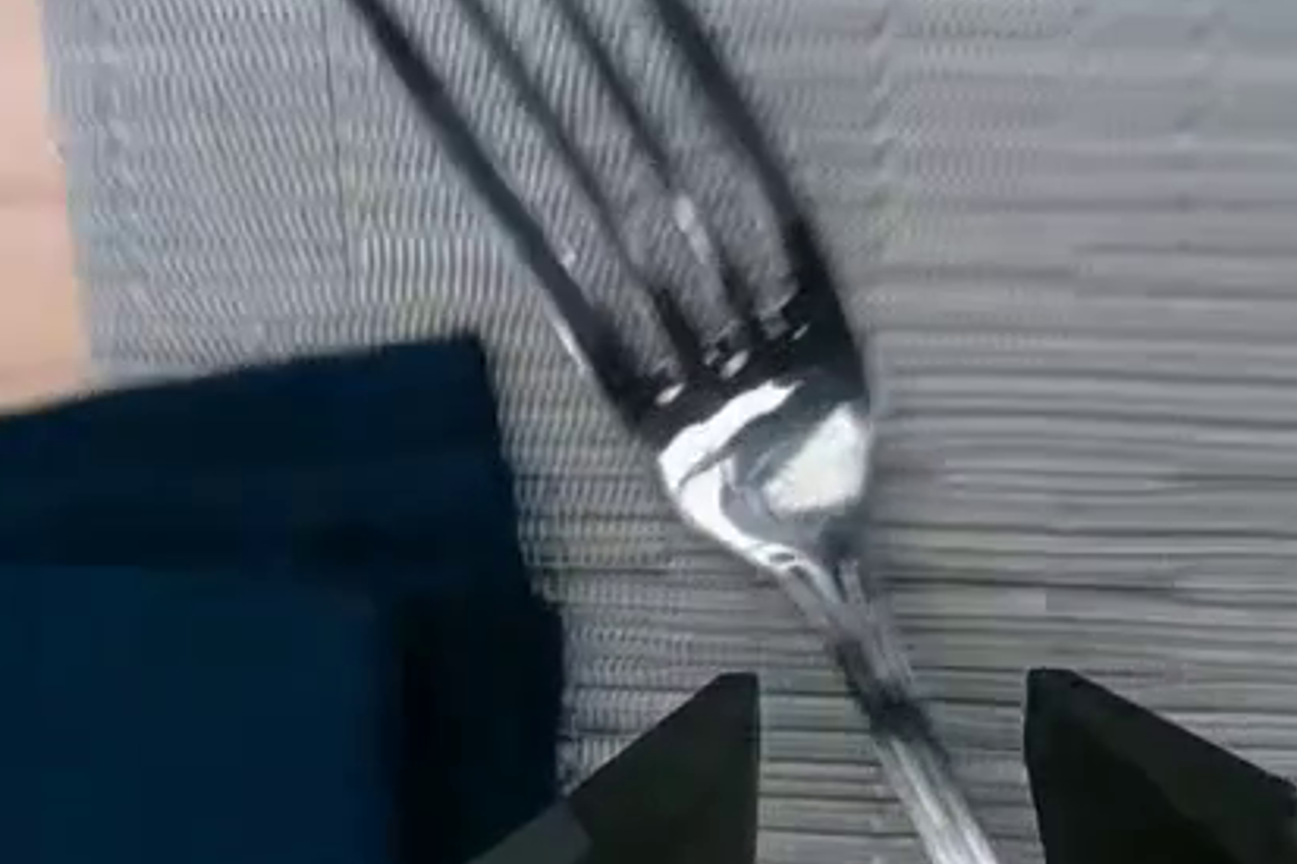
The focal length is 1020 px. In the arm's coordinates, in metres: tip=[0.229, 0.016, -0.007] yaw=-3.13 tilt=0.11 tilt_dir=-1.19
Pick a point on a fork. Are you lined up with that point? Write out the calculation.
Fork: at (777, 469)
Going straight down, the gripper lands at: (895, 695)
Gap right in the image ≈ -0.014 m
Gap up in the image ≈ 0.025 m
Image right, in the arm's axes = (cos(yaw), sin(yaw)) = (cos(-3.13), sin(-3.13)) = (-1.000, -0.012)
Image up, in the arm's axes = (-sin(yaw), cos(yaw)) = (0.012, -1.000)
Move = gap right · image right + gap up · image up = -0.014 · (-1.000, -0.012) + 0.025 · (0.012, -1.000) = (0.014, -0.025) m
Goal = tip + move = (0.229, 0.016) + (0.014, -0.025) = (0.243, -0.009) m
Length of the move = √(0.014² + (-0.025)²) = 0.029 m
Lined up (within 0.02 m)? 0.029 ≥ 0.02, so no
